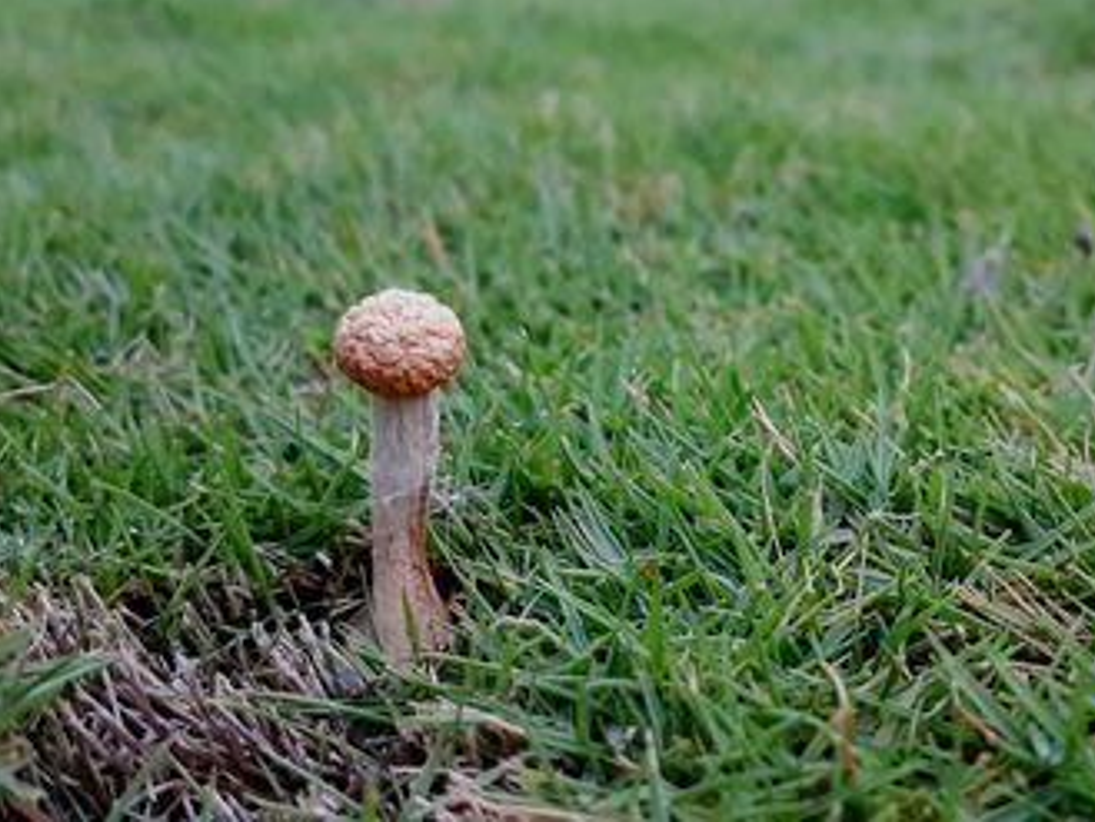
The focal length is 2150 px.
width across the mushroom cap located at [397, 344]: 1 inch
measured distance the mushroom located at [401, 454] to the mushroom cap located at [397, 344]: 1 inch
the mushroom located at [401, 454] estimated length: 3 inches
